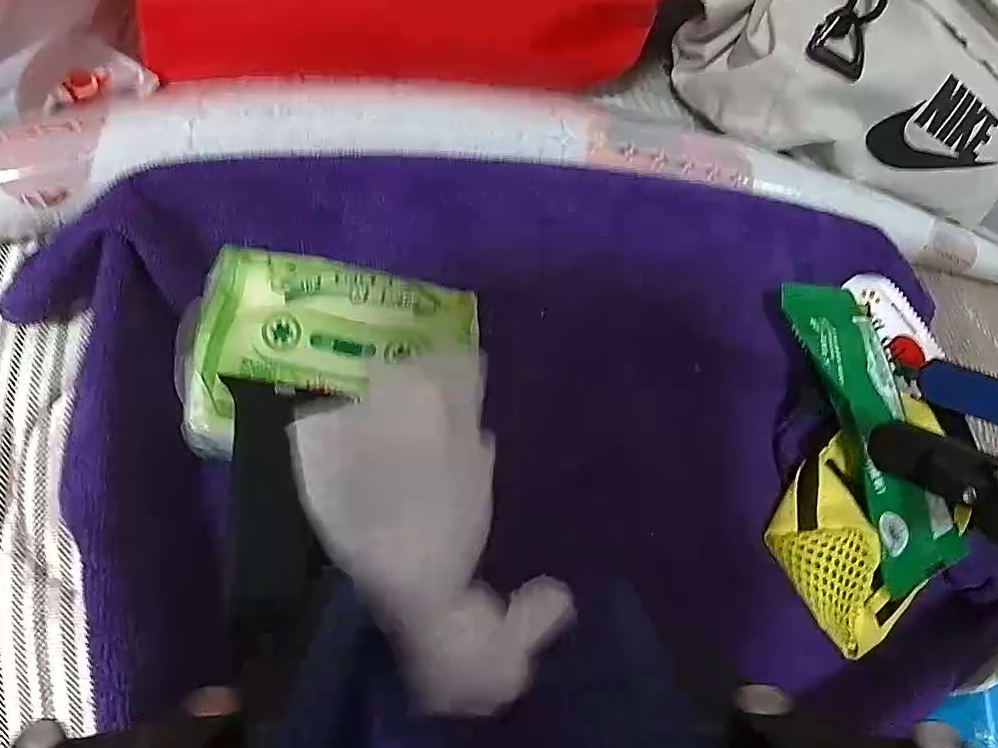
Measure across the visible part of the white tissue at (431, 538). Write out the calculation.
Real size ~ 8.3 cm
Edges: (370, 373), (496, 712)
Apparent size = sqrt((496 - 370)**2 + (712 - 373)**2) = 362 px
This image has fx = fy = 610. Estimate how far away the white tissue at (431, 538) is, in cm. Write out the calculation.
Distance from the camera = focal length * real size / apparent size = 610 * 8.3 / 362 = 14.0 cm
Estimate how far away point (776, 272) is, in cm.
23.5
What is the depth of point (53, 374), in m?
0.152
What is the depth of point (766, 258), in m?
0.231
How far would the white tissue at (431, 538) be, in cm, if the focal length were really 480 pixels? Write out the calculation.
Distance from the camera = focal length * real size / apparent size = 480 * 8.3 / 362 = 11.0 cm
